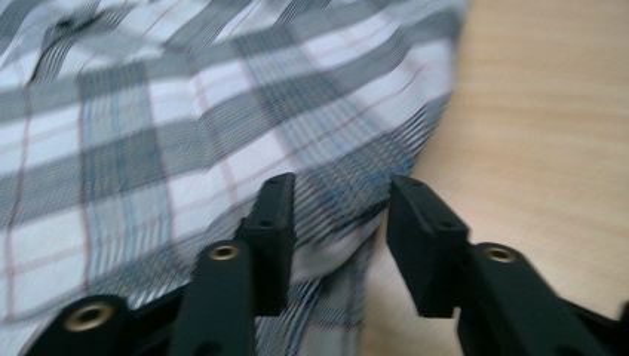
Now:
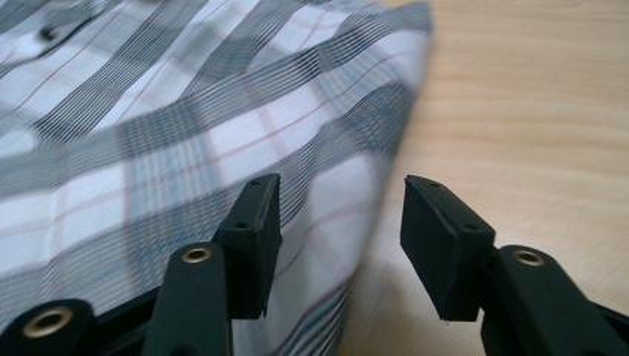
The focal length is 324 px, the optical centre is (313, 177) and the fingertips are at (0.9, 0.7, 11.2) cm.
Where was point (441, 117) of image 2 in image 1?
[478, 93]
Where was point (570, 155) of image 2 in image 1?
[592, 126]
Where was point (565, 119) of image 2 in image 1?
[587, 97]
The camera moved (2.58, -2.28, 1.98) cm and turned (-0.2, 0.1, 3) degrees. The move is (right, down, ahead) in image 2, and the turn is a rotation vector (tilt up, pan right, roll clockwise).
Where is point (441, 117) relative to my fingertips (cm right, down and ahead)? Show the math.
In image 1: (478, 93)
Lens distortion: small
Corrected for the turn = (478, 93) rotated by (0.2, -0.1, -3) degrees = (473, 83)
Disparity in y = 83 - 117 = -34 px
Pixels from centre = 83 - 177 = -94 px
Depth = (focal length * move down - pixels from centre * move ahead) / disparity = (324 * (-2.28) - (-94) * 1.98) / (-34) = (-738.72 - (-186.12)) / (-34) = -552.6 / (-34) = 16.3 cm
Right of the camera = (x - centre x) * depth / focal length = (441 - 313) * 16.3 / 324 = 6.4 cm
Down from the camera = (y - centre y) * depth / focal length = (117 - 177) * 16.3 / 324 = -3.0 cm
Offset = (right, down, depth) - fingertips = (6.4, -3.0, 16.3) - (0.9, 0.7, 11.2) = (5.5, -3.7, 5.1) cm
Between the fingers? no
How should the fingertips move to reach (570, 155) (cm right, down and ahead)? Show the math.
In image 1: (592, 126)
Lens distortion: small
Corrected for the turn = (592, 126) rotated by (0.2, -0.1, -3) degrees = (588, 110)
Disparity in y = 110 - 155 = -45 px
Pixels from centre = 110 - 177 = -67 px
Depth = (focal length * move down - pixels from centre * move ahead) / disparity = (324 * (-2.28) - (-67) * 1.98) / (-45) = (-738.72 - (-132.66)) / (-45) = -606.06 / (-45) = 13.5 cm
Right of the camera = (x - centre x) * depth / focal length = (570 - 313) * 13.5 / 324 = 10.7 cm
Down from the camera = (y - centre y) * depth / focal length = (155 - 177) * 13.5 / 324 = -0.9 cm
Offset = (right, down, depth) - fingertips = (10.7, -0.9, 13.5) - (0.9, 0.7, 11.2) = (9.8, -1.6, 2.3) cm
Between the fingers? no
